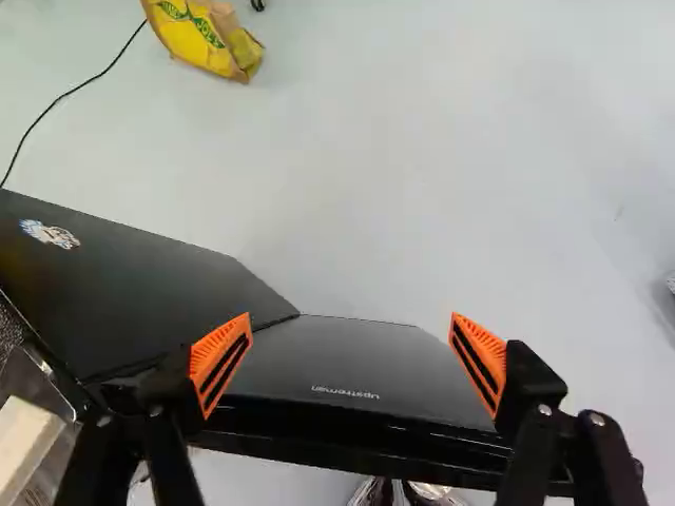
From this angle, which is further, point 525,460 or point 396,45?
point 396,45

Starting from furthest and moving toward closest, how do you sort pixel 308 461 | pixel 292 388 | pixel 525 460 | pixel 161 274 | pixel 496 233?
pixel 496 233, pixel 161 274, pixel 292 388, pixel 308 461, pixel 525 460

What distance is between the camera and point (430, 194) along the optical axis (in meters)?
1.036

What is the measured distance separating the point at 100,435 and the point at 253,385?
0.166 metres

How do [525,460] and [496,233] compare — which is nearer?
[525,460]

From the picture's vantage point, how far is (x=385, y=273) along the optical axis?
3.310ft

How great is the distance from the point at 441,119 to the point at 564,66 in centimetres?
59.8

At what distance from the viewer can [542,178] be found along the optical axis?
1.007 meters

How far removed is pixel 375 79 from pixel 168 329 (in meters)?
1.252

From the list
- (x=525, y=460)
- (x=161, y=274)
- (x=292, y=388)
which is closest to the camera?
(x=525, y=460)

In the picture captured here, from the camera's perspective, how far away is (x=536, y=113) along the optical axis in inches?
41.09

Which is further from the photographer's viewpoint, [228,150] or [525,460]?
[228,150]

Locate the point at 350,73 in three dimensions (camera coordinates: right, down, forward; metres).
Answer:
(0.014, -0.860, 1.133)

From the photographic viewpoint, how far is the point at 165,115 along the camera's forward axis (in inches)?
46.49

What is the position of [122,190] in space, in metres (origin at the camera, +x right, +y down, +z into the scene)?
(-1.047, -0.340, 1.157)

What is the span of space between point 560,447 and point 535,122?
4.403 ft

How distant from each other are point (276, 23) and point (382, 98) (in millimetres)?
662

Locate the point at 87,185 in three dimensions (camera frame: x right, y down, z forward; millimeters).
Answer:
(-1239, -372, 1169)

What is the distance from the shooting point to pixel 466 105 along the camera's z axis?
1072 mm

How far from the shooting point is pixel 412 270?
1.002 meters

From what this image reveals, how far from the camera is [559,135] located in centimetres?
102.3

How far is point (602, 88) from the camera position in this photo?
103.4 cm

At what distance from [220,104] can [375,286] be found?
1.098m
